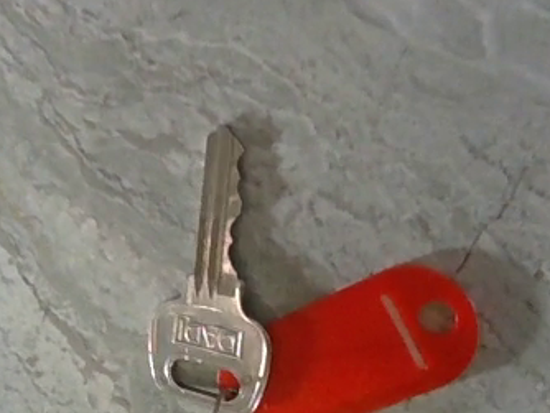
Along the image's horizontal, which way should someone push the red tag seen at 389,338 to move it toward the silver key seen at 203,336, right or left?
left
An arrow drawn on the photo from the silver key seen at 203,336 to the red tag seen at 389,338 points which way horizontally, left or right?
right
